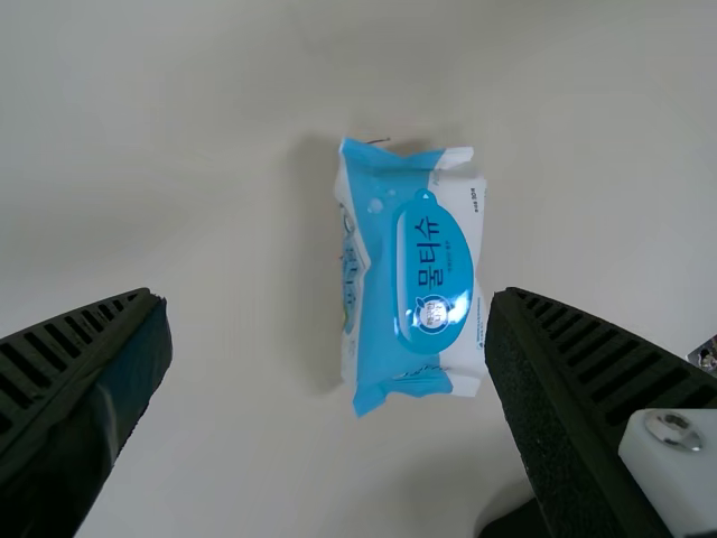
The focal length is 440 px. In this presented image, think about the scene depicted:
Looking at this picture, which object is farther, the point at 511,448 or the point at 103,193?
the point at 511,448

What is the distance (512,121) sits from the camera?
11.70 inches

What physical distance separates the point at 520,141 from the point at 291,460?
0.25 metres

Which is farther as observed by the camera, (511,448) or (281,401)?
(511,448)

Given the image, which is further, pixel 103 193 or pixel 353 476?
pixel 353 476

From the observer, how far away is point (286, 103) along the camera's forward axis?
0.27 meters

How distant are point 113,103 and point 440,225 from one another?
0.20m

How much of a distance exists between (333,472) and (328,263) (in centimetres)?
12.6

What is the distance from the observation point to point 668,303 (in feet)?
1.05

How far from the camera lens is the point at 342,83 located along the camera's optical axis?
273 millimetres

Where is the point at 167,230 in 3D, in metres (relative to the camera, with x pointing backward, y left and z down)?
(-0.248, 0.109, -0.018)

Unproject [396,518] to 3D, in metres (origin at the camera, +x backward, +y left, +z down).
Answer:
(-0.269, -0.023, 0.159)

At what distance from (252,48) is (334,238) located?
12.4cm

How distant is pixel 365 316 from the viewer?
21.8 centimetres

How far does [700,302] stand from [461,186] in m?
0.23

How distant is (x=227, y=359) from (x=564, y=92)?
0.944ft

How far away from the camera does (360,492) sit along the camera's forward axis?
26.5cm

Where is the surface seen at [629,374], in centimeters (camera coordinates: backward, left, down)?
(-7.9, -4.9, 2.1)

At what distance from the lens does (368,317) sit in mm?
218

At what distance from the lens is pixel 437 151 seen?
25.5cm

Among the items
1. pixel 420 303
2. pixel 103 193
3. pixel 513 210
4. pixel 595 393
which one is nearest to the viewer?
pixel 595 393

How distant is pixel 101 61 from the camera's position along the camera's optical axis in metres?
0.24

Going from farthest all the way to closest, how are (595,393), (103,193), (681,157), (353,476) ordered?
(681,157) > (353,476) > (103,193) > (595,393)
